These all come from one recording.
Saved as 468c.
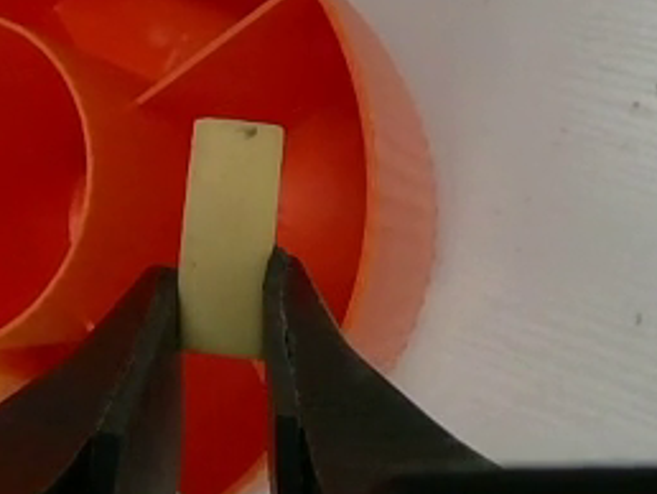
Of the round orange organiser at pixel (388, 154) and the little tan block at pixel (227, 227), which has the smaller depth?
The little tan block

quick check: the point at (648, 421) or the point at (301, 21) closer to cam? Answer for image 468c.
The point at (301, 21)

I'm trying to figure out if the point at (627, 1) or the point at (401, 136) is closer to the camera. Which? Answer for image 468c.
The point at (401, 136)

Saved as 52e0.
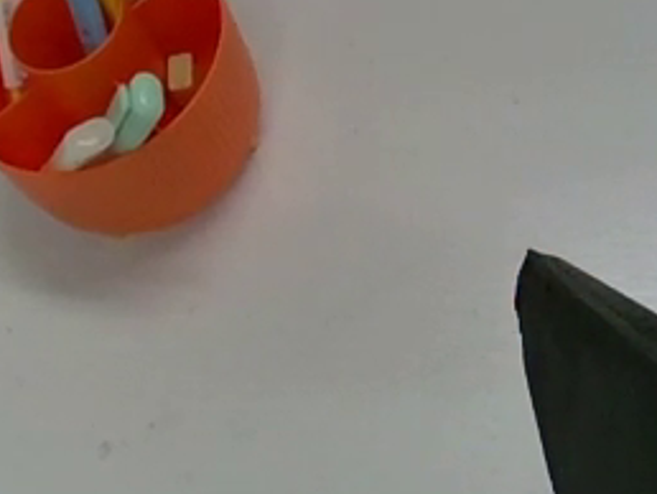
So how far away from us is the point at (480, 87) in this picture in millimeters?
548 mm

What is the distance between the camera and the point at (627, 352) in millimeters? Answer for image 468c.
259 mm

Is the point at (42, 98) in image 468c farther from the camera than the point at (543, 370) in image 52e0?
Yep

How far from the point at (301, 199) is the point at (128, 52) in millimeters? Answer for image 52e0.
126 mm

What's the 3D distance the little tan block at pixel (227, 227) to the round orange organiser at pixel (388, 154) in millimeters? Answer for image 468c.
60 mm

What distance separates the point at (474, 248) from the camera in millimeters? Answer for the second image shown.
512 mm

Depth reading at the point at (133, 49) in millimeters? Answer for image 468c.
275 mm

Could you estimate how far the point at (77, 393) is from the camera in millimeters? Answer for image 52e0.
525 mm

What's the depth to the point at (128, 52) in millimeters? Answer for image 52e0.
477 mm

